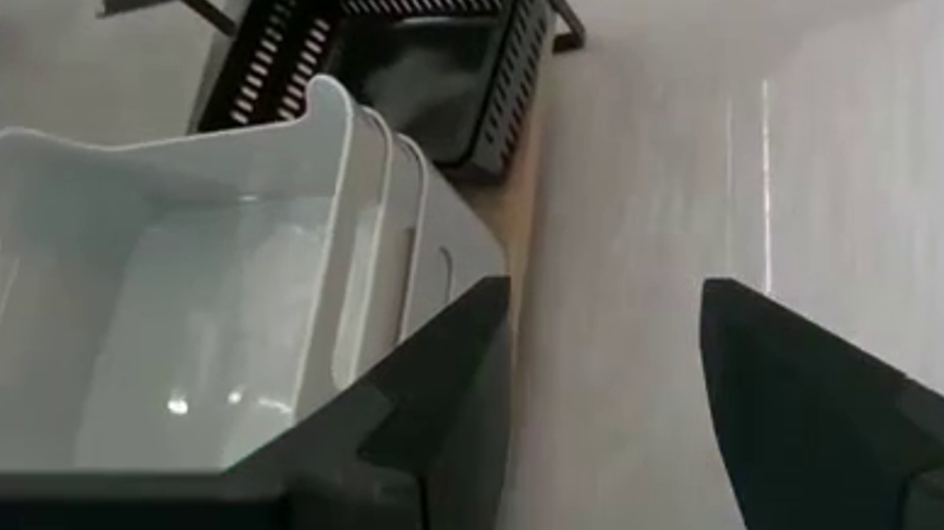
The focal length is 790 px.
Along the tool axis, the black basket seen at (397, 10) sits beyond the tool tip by 13 inches.
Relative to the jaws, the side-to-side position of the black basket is 3 inches to the left.
